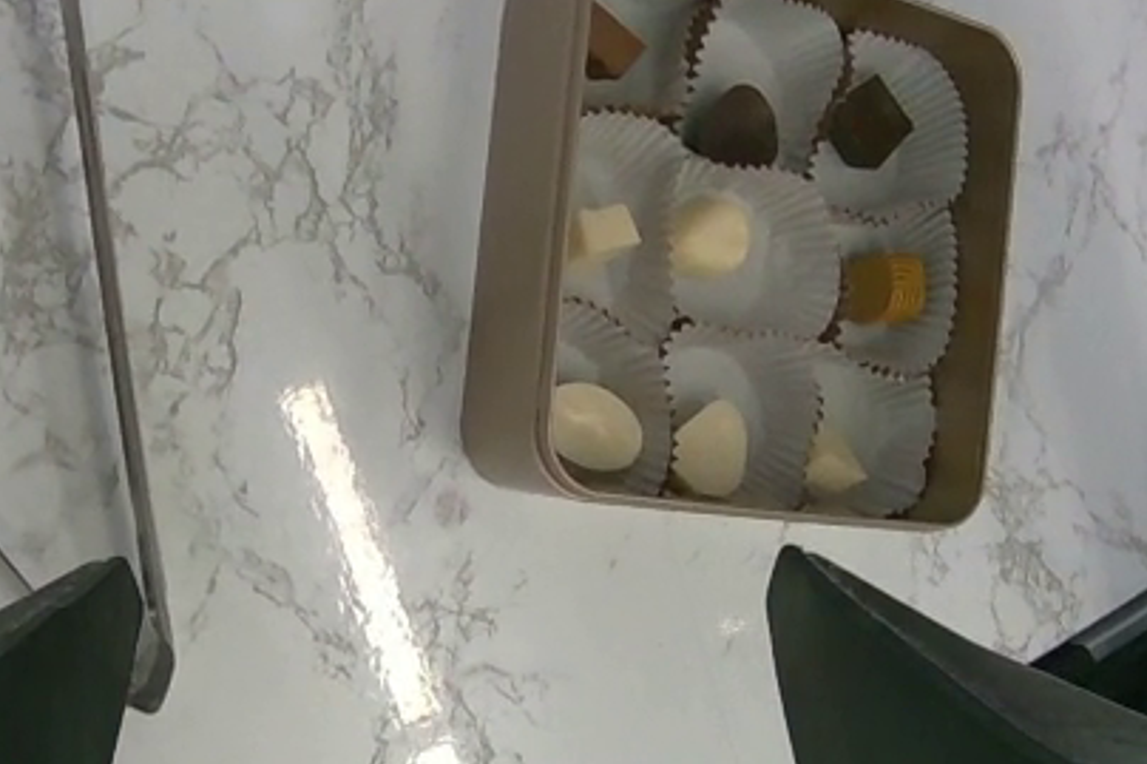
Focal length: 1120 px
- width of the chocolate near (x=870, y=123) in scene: 3.1 centimetres.
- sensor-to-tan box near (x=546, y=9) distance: 35.2 centimetres.
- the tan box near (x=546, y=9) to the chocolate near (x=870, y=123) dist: 15.0 centimetres.
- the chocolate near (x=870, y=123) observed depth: 42.6 centimetres.
